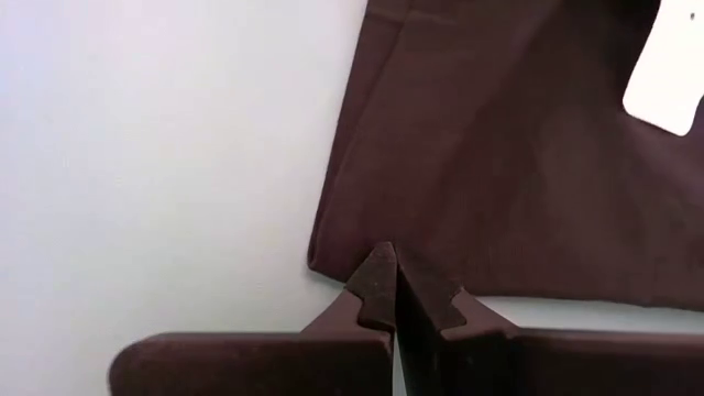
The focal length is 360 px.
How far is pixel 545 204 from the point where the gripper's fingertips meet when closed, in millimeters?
68

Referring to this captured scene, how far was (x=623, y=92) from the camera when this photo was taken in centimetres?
14.8

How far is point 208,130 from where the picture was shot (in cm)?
12.1

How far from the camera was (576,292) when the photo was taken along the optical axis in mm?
127

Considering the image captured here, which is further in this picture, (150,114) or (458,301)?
(150,114)

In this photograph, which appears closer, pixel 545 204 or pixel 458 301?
pixel 458 301

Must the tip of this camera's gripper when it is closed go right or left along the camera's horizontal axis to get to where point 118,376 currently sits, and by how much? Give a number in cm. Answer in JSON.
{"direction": "left", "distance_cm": 3.4}

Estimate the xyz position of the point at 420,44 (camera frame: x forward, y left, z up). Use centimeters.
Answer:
(14.5, -2.7, 6.3)

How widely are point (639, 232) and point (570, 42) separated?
0.270ft

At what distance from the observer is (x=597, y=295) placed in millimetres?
127

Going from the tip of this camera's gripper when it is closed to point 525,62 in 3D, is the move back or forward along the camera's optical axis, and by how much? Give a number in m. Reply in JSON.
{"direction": "forward", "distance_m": 0.037}

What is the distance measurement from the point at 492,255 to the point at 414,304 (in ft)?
0.21

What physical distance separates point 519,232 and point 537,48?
0.08 metres

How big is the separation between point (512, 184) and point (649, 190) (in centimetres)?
5.6

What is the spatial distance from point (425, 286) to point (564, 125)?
0.11 meters

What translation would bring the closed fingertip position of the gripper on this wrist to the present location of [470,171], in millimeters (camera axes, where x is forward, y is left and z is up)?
(24, -33, 29)

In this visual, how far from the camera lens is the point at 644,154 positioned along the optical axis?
14.1cm

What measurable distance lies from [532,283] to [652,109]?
9.4cm

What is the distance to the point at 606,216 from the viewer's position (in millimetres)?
135

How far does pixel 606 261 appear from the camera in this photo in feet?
0.43

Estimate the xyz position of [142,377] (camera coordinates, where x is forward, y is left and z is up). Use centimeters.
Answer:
(3.5, 2.1, -1.8)

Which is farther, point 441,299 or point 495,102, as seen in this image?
point 495,102

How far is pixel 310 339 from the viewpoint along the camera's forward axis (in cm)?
3.5

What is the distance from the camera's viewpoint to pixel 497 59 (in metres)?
0.14

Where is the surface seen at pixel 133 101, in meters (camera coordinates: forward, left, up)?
(0.121, 0.075, 0.034)
